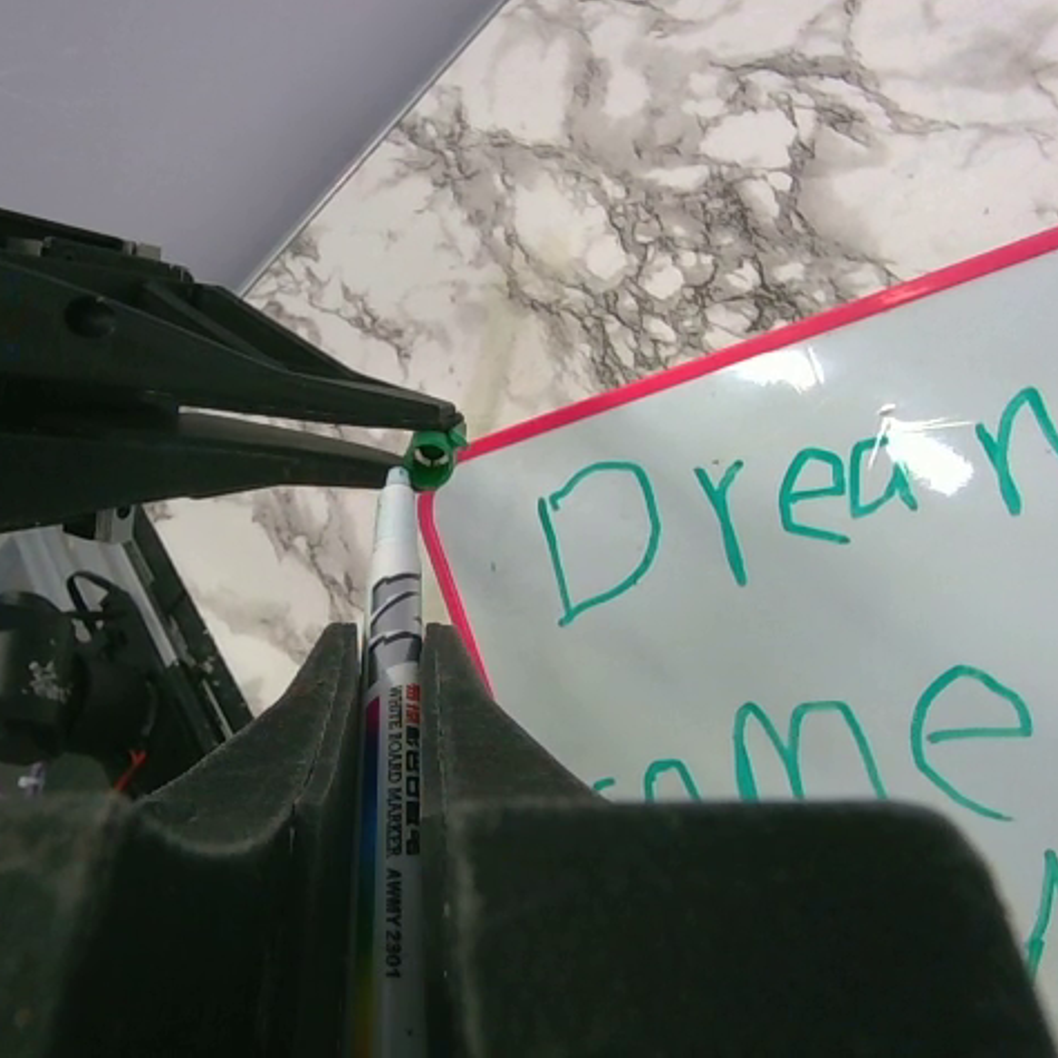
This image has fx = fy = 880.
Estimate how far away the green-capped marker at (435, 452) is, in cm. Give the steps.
True size: about 1.3 cm
Edge pixels: (431, 431), (443, 486)
Size in the image = sqrt((443 - 431)^2 + (486 - 431)^2) = 56 px
Distance from the camera = focal length * true size / size in the image = 880 * 1.3 / 56 = 20.4 cm
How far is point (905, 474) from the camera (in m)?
0.264
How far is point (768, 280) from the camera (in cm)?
46.7
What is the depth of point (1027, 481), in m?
0.251
